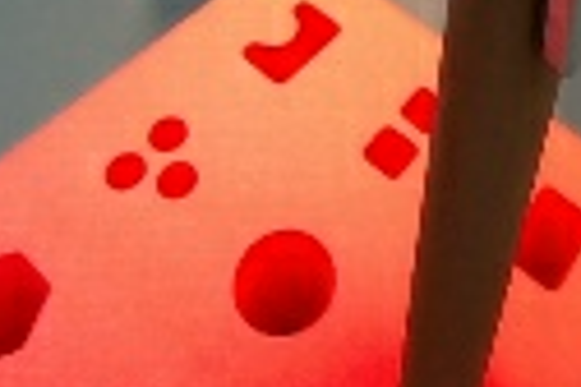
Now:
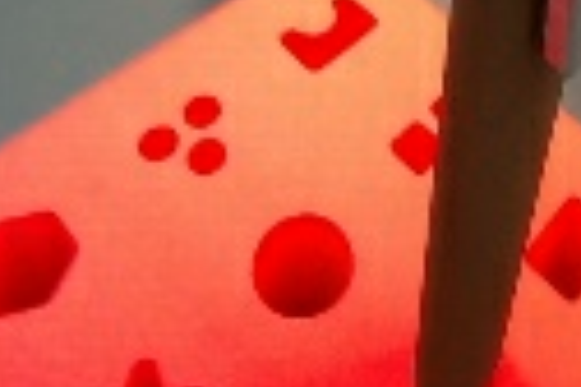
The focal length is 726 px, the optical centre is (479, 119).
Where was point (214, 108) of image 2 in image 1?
[180, 130]
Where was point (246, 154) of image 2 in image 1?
[218, 174]
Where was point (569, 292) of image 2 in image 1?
[549, 281]
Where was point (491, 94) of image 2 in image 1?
[481, 103]
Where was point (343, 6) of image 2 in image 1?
[306, 15]
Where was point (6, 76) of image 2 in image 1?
out of view
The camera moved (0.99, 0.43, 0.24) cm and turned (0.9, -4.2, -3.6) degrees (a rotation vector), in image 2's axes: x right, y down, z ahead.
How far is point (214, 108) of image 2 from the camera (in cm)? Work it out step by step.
Same point in image 1: (180, 130)
Lens distortion: small
Without the rotation = (180, 130) rotated by (-0.9, 4.2, 3.6) degrees = (240, 124)
Shift in x = 240 − 214 = 26 px
Pixels from centre = 240 − 479 = -239 px
Depth = (focal length × move right − pixels from centre × move ahead) ÷ shift = (726 × 0.99 − (-239) × 0.24) ÷ 26 = (718.74 − (-57.36)) ÷ 26 = 776.1 ÷ 26 = 29.9 cm
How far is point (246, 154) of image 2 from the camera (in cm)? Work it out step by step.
Same point in image 1: (218, 174)
Lens distortion: small, but non-square pixels can throw off triangulation
Estimated depth ≈ 28.5 cm
